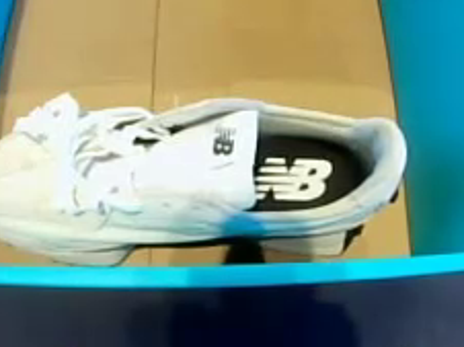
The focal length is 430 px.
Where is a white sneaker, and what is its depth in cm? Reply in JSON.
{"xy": [79, 185], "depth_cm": 23.5}
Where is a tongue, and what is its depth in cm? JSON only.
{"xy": [202, 161], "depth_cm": 21.7}
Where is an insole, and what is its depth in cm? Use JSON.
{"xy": [302, 175], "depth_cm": 28.8}
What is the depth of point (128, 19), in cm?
34.5
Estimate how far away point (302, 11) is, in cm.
36.4
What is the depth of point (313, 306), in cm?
33.0
